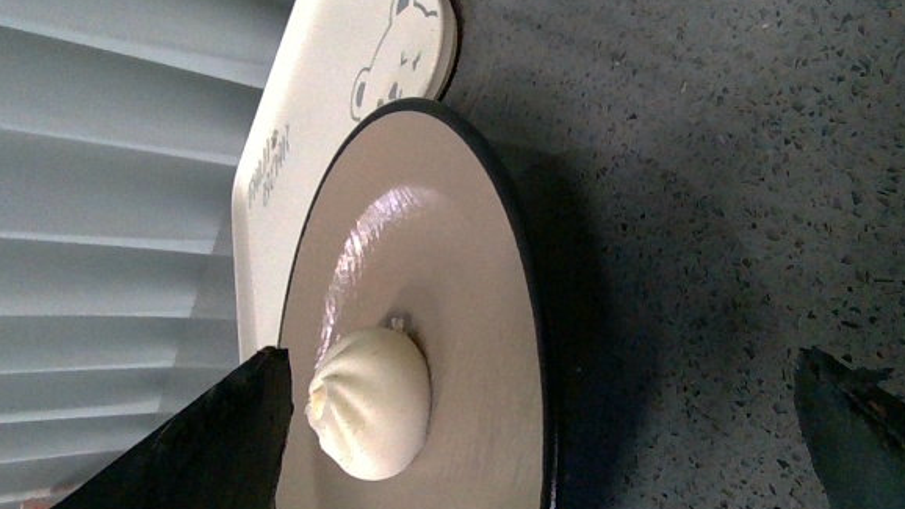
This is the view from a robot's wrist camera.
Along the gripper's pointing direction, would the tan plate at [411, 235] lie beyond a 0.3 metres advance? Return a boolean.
False
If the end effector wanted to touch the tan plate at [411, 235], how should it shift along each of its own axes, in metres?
Left by 0.036 metres, then down by 0.062 metres, then forward by 0.145 metres.
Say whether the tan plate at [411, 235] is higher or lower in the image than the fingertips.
Higher.
